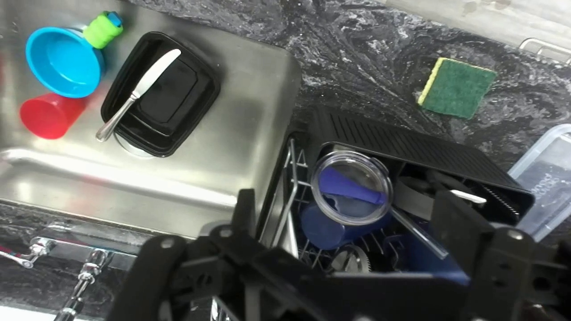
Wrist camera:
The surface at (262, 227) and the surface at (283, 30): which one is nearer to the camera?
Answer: I'd say the surface at (283, 30).
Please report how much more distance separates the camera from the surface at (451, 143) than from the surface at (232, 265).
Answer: I'd say 38.0 cm.
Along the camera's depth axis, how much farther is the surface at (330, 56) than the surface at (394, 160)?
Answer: The surface at (330, 56) is farther by 9.3 cm.
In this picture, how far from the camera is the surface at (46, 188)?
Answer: It's 63.8 cm away.
